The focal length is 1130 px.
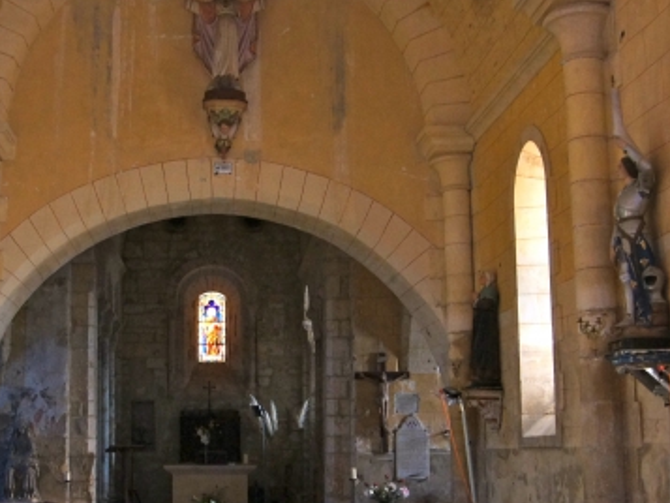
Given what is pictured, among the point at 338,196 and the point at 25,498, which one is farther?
the point at 25,498

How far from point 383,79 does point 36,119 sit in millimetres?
3990

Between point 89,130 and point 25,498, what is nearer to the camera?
point 89,130

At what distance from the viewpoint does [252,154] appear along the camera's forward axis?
42.1 ft

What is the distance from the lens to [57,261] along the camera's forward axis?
497 inches

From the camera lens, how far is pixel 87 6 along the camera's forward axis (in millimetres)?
12992

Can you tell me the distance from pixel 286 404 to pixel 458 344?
1152 centimetres

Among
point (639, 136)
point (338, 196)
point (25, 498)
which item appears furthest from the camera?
point (25, 498)

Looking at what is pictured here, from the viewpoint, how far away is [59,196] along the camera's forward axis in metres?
12.5

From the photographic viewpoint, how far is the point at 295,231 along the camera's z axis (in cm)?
2413

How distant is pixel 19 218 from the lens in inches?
489

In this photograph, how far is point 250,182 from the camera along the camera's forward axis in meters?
12.8

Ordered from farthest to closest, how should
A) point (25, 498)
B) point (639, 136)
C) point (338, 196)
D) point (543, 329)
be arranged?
point (25, 498) → point (338, 196) → point (543, 329) → point (639, 136)

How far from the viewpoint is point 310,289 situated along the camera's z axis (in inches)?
836

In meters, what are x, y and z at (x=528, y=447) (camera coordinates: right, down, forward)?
(1.76, 1.79, 10.45)

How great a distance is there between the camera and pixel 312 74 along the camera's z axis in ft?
43.2

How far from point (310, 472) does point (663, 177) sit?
48.0ft

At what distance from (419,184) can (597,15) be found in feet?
14.6

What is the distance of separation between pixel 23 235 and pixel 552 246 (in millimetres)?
5845

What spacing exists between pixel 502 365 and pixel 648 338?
410cm

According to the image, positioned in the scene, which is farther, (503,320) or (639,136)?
(503,320)

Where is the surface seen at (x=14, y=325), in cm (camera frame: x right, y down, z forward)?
(-528, 122, 1834)

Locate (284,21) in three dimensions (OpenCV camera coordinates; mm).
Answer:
(-595, -2669, 13245)
